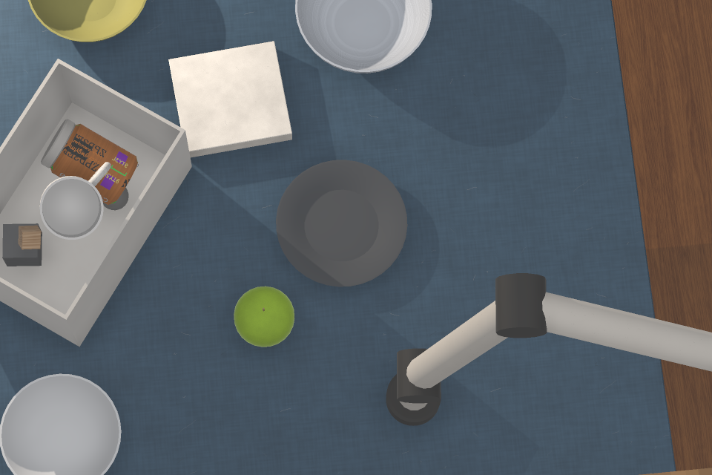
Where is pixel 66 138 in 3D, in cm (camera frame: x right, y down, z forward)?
(-39.0, -13.3, 293.7)

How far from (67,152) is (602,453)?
32.83 inches

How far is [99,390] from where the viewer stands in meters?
2.948

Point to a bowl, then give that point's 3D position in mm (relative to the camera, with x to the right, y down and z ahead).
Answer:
(60, 428), at (-403, 260, 2974)

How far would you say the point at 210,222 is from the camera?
3057mm

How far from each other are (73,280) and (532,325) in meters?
0.851

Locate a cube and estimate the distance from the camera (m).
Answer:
(29,237), 2.958 m

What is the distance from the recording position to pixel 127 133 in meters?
3.080

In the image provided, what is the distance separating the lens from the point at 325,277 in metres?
3.024

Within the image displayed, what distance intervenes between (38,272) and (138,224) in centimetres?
18.1

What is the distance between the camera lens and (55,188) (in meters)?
2.940

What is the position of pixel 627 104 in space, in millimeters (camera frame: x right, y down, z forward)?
(468, -229, 3755)

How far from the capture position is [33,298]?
284.9cm

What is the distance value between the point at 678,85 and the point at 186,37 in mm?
1025

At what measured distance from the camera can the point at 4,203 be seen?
3042 mm

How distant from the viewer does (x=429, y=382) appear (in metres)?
2.772
